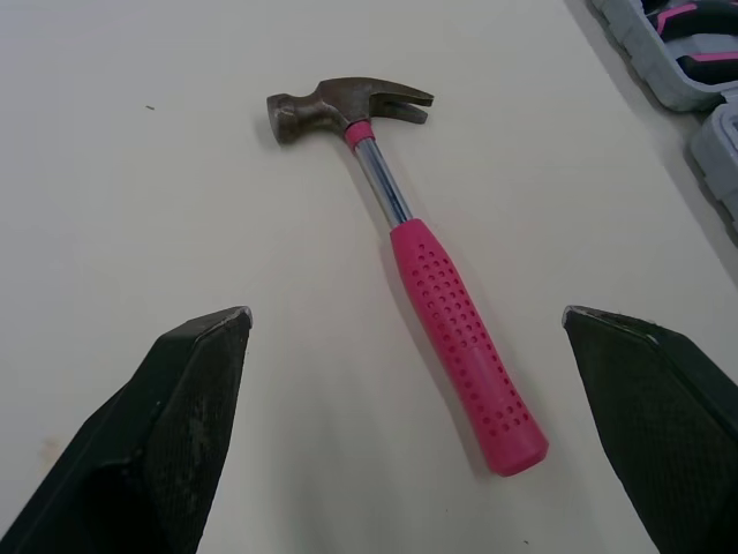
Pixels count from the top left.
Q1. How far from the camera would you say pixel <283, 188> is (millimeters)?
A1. 200

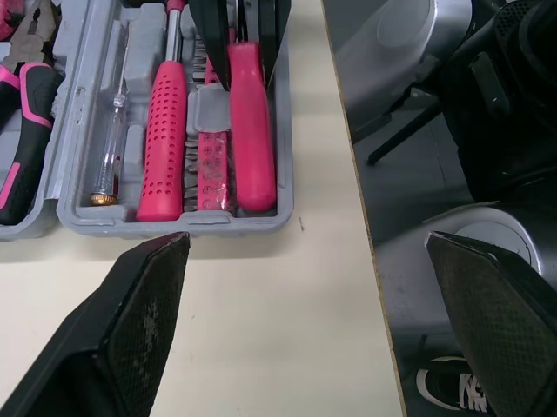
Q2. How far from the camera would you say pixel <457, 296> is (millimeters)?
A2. 87

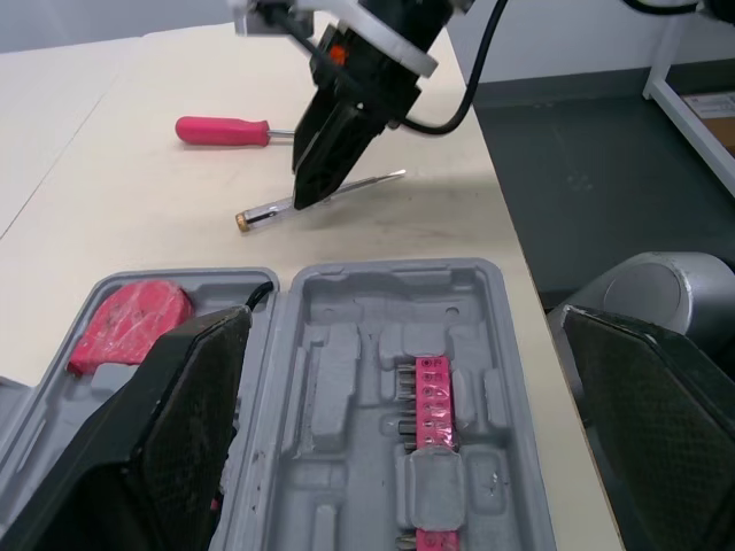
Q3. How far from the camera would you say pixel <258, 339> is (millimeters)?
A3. 240

